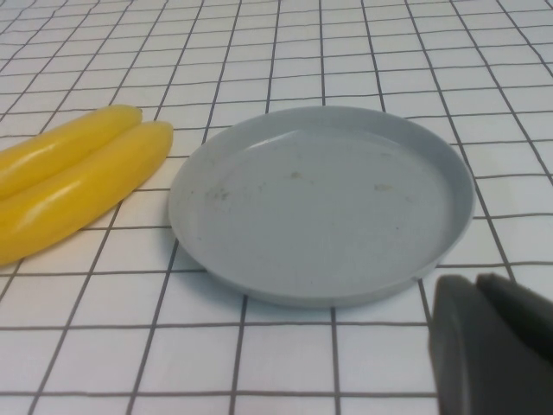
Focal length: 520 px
the spot at pixel x=253, y=265 z distance from camera - 315 mm
distance camera to the grey plate at x=320, y=207 - 349 mm
depth order the spot at pixel x=365, y=202 vs the spot at pixel x=148, y=58 - farther - the spot at pixel x=148, y=58
